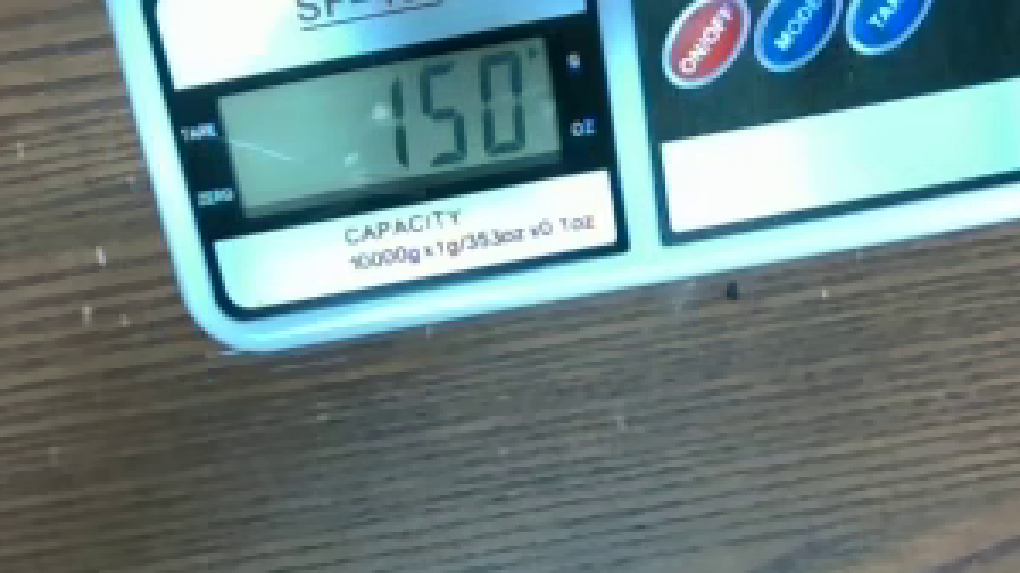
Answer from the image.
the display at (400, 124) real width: 2.0 cm.
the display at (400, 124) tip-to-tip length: 5.1 cm.
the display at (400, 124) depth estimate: 17.5 cm.
